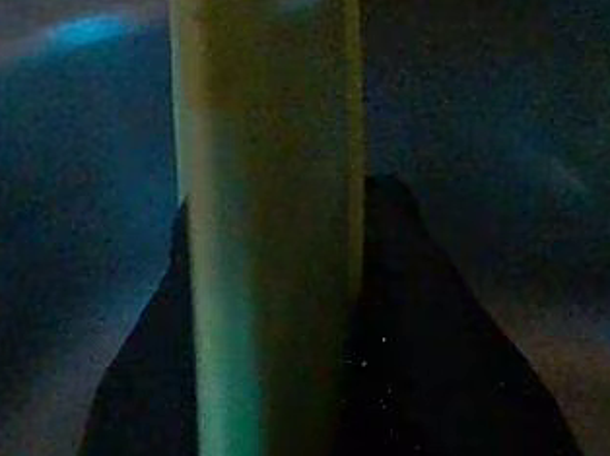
camera range to the spot at pixel [511, 367]: 6.8 cm
the spot at pixel [28, 37] depth (from camera): 33.7 cm
depth at the spot at pixel [480, 352]: 6.9 cm
